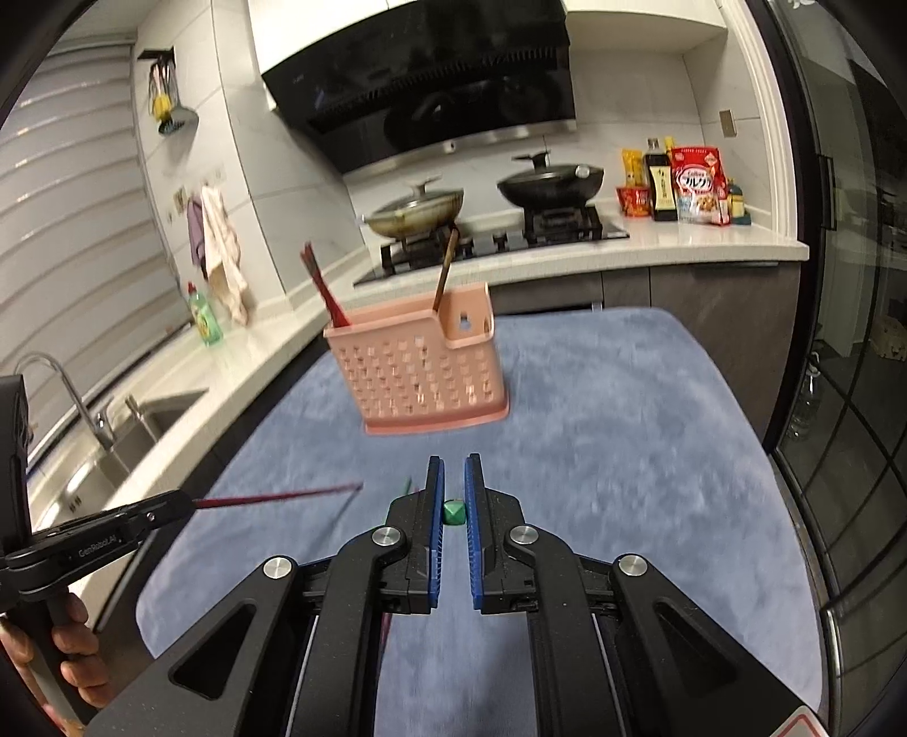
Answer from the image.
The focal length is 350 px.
Measured side to side, is the basket larger than 0.08 m? Yes.
what is distance of the green chopstick to the camera
Round it. Roughly 0.11 m from the viewpoint.
Checking: how far is the basket from my camera right now? Round it. Somewhere near 0.38 m.
